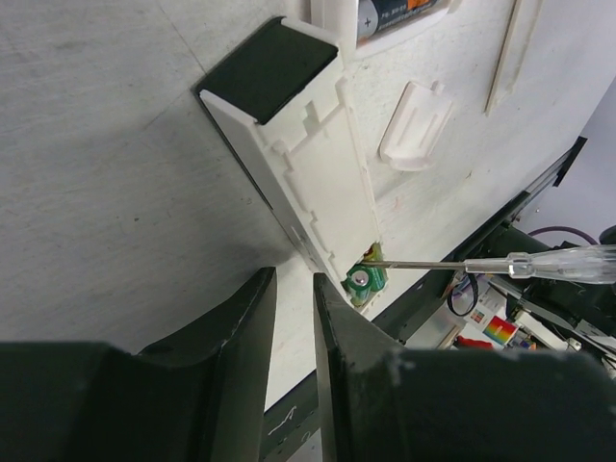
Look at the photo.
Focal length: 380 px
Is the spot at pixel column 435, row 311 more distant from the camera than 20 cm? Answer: yes
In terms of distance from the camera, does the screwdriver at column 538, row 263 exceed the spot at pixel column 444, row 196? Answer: no
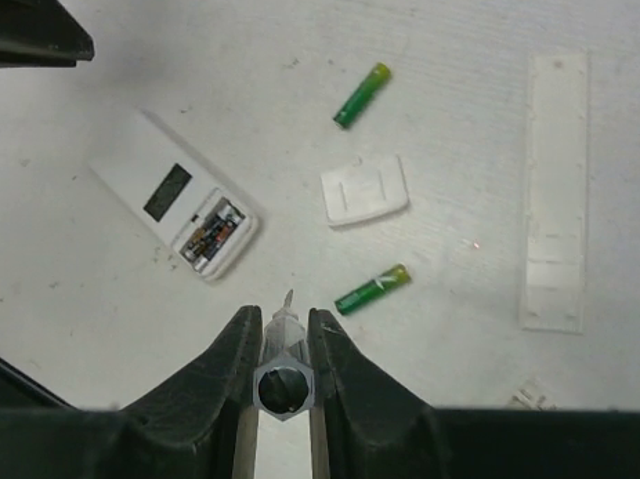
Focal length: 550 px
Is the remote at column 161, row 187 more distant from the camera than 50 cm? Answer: no
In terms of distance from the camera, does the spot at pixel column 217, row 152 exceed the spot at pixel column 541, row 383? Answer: yes
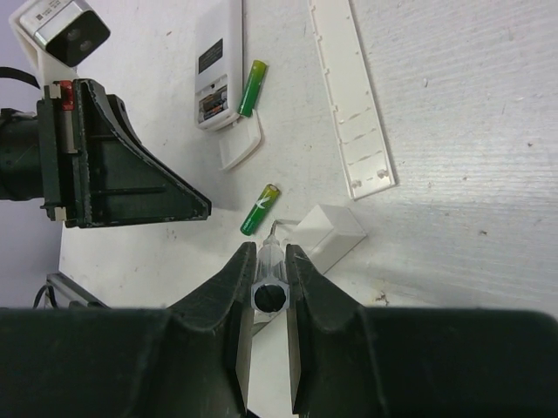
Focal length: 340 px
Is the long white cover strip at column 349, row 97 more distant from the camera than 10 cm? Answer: yes
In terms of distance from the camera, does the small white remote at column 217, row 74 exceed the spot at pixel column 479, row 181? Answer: yes
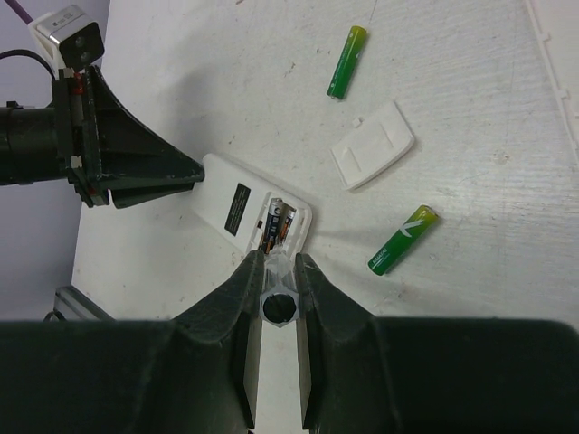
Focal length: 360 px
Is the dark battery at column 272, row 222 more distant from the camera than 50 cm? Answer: no
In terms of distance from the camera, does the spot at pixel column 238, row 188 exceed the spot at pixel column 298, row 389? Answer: yes
